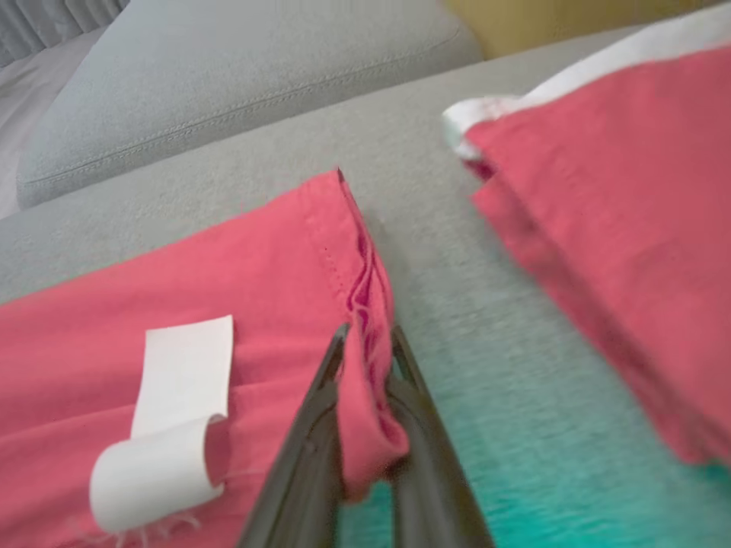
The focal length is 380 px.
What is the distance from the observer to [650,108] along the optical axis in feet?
0.364

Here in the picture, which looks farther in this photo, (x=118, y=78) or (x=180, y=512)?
(x=118, y=78)

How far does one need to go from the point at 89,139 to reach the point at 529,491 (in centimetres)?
48.2

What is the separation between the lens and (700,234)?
86 millimetres

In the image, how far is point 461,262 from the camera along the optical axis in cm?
12.8

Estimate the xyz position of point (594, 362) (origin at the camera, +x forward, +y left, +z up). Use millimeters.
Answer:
(98, -61, -24)

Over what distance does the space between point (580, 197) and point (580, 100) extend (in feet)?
0.130

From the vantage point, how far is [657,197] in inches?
3.69

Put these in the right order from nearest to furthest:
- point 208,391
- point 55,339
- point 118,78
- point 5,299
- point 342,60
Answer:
point 208,391
point 55,339
point 5,299
point 342,60
point 118,78

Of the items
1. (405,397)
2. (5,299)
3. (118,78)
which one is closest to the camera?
(405,397)

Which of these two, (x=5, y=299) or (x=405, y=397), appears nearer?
(x=405, y=397)

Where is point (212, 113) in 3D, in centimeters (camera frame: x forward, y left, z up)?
(38.4, 15.3, 15.9)

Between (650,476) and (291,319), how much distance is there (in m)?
0.097

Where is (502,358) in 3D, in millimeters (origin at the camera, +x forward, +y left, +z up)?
(102, -38, -23)

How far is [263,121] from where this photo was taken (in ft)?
1.274

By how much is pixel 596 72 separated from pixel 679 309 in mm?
87

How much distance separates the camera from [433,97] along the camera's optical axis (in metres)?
0.229

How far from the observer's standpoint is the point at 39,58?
2.520 meters

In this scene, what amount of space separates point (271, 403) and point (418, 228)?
0.270ft

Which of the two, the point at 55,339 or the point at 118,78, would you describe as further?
the point at 118,78

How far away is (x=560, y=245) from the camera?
0.095 metres

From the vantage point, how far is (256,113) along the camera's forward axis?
1.267ft
